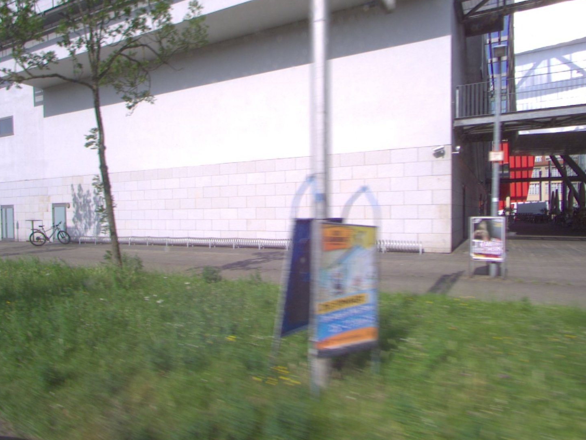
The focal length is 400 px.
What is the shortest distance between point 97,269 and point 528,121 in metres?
13.3

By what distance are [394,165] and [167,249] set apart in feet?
29.9

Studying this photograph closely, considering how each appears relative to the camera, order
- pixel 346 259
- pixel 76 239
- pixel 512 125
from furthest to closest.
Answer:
pixel 76 239
pixel 512 125
pixel 346 259

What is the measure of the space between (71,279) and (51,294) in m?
0.85

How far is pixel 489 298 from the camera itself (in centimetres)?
594

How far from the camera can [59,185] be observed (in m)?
22.5

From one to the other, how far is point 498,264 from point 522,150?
1324 cm

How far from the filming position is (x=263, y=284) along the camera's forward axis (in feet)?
22.3

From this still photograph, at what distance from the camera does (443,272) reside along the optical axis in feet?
30.0

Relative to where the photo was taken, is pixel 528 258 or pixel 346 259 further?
pixel 528 258

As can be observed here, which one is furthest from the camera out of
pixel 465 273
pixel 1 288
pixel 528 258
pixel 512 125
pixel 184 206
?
pixel 184 206

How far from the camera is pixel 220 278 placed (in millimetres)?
7830

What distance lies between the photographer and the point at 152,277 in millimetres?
7825

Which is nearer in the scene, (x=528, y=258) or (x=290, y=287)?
(x=290, y=287)

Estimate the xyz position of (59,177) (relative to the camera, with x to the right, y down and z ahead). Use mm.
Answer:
(-13234, -2295, 22495)

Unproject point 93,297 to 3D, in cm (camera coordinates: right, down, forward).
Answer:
(-302, 113, 601)

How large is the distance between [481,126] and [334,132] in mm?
12611

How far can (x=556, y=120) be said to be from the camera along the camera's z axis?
1279 cm

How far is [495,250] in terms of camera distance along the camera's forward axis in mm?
8227

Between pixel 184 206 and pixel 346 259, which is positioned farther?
pixel 184 206

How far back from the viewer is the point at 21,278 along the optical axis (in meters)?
7.65

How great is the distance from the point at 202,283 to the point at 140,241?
45.6 ft

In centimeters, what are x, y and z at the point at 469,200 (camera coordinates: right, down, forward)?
(871, -94, 1972)
